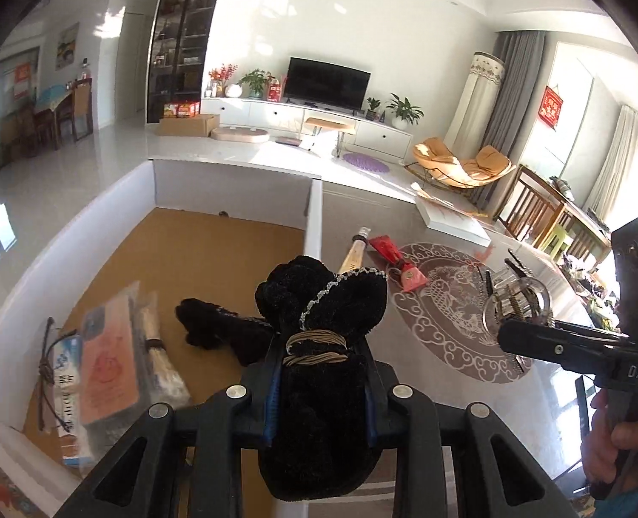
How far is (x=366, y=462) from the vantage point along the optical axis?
0.071 meters

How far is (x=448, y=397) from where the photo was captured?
26.7cm

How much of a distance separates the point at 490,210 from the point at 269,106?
2.636m

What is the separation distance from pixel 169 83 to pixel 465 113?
3497 mm

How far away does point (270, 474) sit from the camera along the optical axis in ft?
0.231

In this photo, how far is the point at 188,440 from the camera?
0.060m

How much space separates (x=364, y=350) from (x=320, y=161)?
7.996ft

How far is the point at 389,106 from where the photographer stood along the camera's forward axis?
2564 millimetres

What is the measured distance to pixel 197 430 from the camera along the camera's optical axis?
2.40 inches

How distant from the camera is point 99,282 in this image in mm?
275

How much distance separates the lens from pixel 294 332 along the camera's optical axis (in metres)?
0.103

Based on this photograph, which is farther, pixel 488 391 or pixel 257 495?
pixel 488 391

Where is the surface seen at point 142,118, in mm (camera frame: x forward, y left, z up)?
(3026, 2772, 2300)

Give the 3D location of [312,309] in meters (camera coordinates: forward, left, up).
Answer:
(0.103, 0.002, -0.020)

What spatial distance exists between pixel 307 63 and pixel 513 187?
2.533 m

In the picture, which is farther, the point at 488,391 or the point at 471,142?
the point at 471,142

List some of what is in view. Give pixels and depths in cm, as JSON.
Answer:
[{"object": "black fuzzy hair bow", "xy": [323, 321], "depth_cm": 10.3}, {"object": "flat white box", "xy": [450, 223], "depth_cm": 60.1}, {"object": "red pouch", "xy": [399, 261], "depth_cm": 42.6}, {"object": "pink packet", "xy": [106, 359], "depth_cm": 16.8}, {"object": "brush", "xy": [161, 355], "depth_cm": 20.5}, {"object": "gold tube", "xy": [354, 253], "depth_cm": 42.6}]

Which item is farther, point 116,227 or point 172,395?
point 116,227
